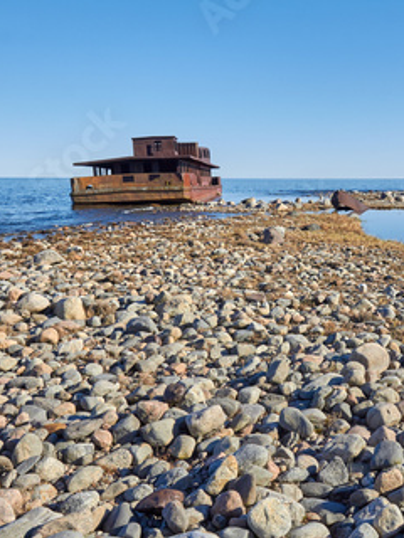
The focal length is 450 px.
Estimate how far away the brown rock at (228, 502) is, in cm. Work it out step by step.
Opposite edges: (211, 507), (245, 507)
Real size: about 19.4 cm
Size in the image = 245 - 211 = 34 px
Depth = focal length * real size / size in the image = 450 * 19.4 / 34 = 256.8 cm
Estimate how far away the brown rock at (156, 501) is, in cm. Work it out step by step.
Opposite edges: (137, 511), (180, 490)
Real size: about 28.5 cm
Size in the image = sqrt((180 - 137)^2 + (511 - 490)^2) = 48 px
Depth = focal length * real size / size in the image = 450 * 28.5 / 48 = 267.2 cm
